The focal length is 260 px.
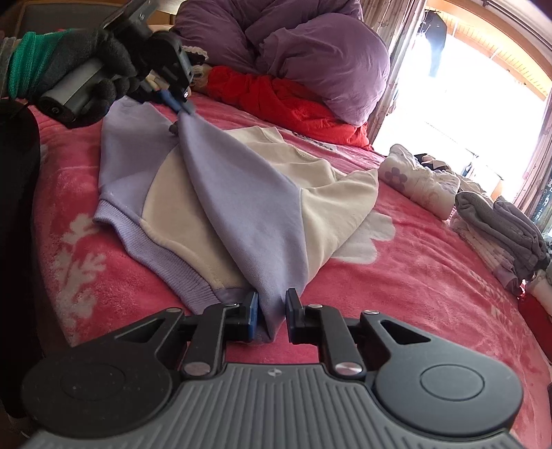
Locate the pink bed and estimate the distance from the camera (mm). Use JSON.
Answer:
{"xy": [431, 283], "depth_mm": 272}

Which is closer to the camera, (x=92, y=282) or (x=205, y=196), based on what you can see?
(x=92, y=282)

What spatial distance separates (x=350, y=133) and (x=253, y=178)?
0.717m

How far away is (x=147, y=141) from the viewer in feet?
1.003

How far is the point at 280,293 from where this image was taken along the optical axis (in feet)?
0.495

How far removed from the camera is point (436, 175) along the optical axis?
0.543m

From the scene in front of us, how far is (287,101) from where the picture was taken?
2.260 feet

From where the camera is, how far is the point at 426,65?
206.2 cm

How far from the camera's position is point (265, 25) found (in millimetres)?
692

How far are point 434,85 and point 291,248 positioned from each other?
11.479 ft

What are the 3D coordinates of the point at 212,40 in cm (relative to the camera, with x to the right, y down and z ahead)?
(-19.5, -62.7, 64.7)

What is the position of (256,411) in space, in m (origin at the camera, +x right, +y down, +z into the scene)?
(-0.003, 0.037, 0.044)

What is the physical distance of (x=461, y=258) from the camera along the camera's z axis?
1.222 feet

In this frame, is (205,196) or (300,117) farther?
(300,117)

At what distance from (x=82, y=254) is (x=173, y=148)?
0.636 feet

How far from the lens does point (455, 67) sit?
214.9 cm

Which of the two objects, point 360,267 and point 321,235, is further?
point 360,267

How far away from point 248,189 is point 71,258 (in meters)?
0.158
